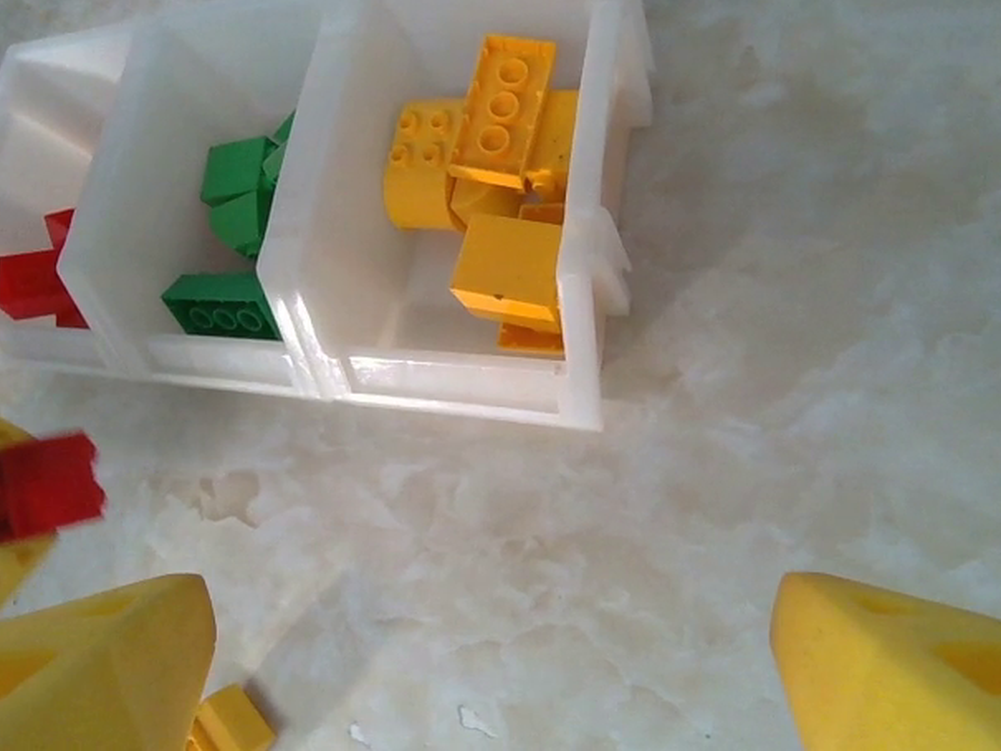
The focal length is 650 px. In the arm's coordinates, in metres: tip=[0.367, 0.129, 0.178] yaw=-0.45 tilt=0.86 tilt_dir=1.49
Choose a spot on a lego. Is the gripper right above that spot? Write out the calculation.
Lego: pixel (513, 71)
Spot straight below the gripper: (667, 593)
Gap right in the image ≈ -0.036 m
Gap up in the image ≈ 0.207 m
Image right, in the arm's axes = (cos(yaw), sin(yaw)) = (cos(-0.45), sin(-0.45)) = (0.900, -0.435)
Image up, in the arm's axes = (-sin(yaw), cos(yaw)) = (0.435, 0.900)
Move = gap right · image right + gap up · image up = -0.036 · (0.900, -0.435) + 0.207 · (0.435, 0.900) = (0.058, 0.202) m
New position = tip + move = (0.367, 0.129) + (0.058, 0.202) = (0.425, 0.331) m
Length of the move = √(0.058² + 0.202²) = 0.210 m
Lined up (within 0.02 m)? 0.210 ≥ 0.02, so no
